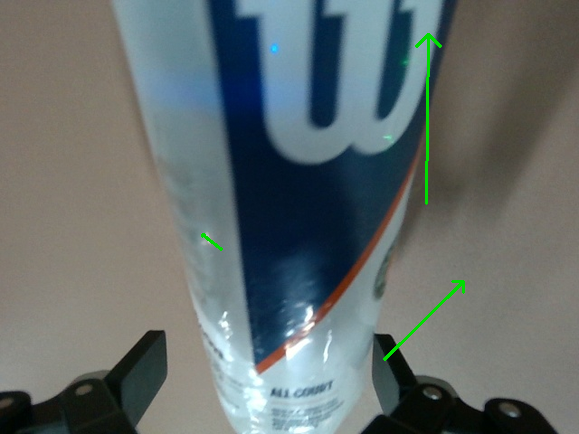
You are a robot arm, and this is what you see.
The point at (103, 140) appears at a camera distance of 6.2 in.
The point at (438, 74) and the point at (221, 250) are 3.6 in apart.
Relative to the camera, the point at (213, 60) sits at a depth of 2.7 in.
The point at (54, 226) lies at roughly 7.7 in from the camera.
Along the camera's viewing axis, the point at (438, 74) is 4.5 in out.
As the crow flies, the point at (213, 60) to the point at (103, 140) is 4.4 in.
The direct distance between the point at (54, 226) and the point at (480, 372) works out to 10.7 in.
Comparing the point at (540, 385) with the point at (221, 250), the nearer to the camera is the point at (221, 250).
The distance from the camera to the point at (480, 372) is 8.7 in.
